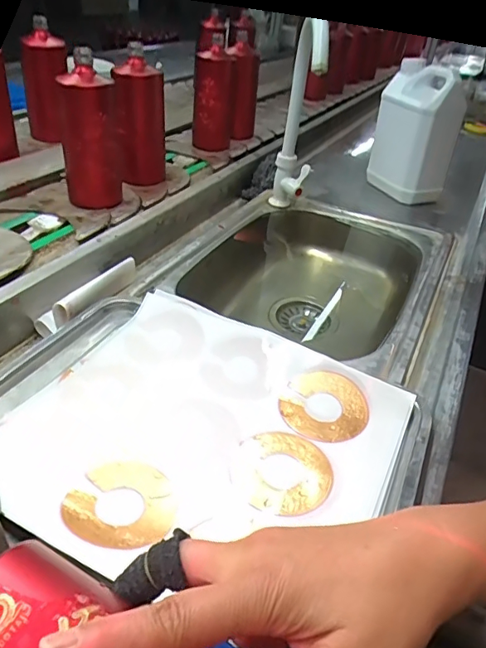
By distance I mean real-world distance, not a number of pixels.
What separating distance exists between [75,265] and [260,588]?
1.720 ft

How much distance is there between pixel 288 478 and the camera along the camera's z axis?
1.350 ft

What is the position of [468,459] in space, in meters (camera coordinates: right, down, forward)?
(0.562, 0.338, 1.248)

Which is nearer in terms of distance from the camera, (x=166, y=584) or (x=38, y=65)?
(x=166, y=584)

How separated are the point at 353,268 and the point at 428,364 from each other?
0.28 meters

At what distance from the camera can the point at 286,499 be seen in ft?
1.29

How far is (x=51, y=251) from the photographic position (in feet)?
2.20

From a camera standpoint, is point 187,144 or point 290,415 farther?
point 187,144

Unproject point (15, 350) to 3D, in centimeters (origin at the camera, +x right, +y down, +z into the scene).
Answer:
(-26.2, 3.0, 57.4)

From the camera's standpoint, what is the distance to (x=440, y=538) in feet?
0.75

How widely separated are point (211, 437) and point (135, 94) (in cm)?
60.7

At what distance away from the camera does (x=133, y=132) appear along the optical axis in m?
0.84

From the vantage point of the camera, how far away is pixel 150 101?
820mm

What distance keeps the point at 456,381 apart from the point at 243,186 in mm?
689

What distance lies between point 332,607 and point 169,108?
66.21 inches

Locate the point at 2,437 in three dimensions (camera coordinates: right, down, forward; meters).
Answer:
(-0.203, 0.096, 0.423)

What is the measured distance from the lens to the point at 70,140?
2.398 feet

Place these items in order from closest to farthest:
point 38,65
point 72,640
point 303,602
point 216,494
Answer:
point 72,640
point 303,602
point 216,494
point 38,65

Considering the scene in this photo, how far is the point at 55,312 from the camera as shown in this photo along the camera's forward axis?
55.9 centimetres

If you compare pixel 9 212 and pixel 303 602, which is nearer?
pixel 303 602

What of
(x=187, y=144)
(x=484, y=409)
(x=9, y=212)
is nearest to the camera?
(x=9, y=212)

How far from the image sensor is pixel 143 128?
0.84 meters

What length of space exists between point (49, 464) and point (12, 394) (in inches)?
3.97
